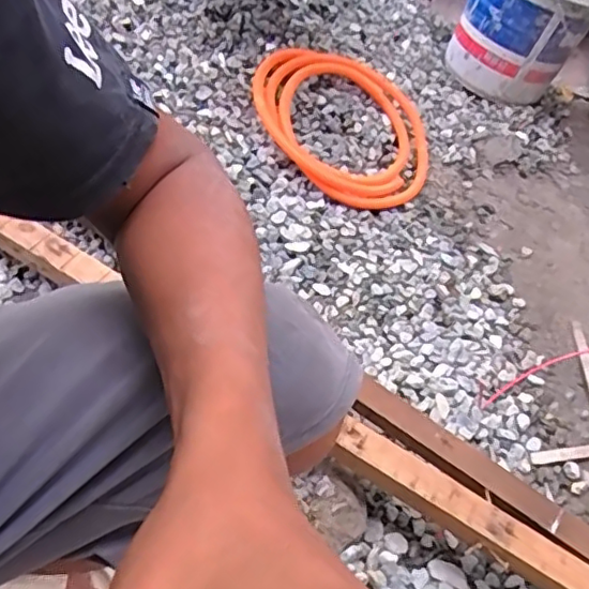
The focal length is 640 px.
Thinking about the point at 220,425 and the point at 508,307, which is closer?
the point at 220,425

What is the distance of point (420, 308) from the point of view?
3.551 ft

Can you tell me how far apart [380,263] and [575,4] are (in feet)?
2.305

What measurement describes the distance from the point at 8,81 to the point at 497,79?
1381mm

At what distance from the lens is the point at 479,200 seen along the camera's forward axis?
53.01 inches

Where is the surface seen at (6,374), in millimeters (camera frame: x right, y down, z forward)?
(-162, 45, 363)

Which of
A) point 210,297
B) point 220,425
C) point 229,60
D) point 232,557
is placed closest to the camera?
point 232,557

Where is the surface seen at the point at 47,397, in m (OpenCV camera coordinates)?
(-0.135, 0.056, 0.351)

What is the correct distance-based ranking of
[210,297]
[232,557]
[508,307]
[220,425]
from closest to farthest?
[232,557]
[220,425]
[210,297]
[508,307]

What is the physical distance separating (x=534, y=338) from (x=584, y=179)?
522 mm

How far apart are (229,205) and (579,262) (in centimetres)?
110.2

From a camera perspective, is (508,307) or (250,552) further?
(508,307)

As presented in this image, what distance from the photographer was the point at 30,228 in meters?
0.768

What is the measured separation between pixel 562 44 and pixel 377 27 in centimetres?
42.6

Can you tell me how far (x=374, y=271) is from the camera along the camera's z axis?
3.711 feet

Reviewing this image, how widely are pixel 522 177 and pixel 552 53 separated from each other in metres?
0.276

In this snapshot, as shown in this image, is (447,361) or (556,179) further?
(556,179)

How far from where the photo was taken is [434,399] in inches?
36.93

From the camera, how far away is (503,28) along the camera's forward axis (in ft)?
4.548

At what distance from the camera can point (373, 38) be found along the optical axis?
1.522 metres

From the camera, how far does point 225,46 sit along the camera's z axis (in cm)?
127.1

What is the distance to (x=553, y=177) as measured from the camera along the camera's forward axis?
4.733ft

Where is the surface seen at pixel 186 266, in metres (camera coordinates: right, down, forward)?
(-0.049, -0.013, 0.293)
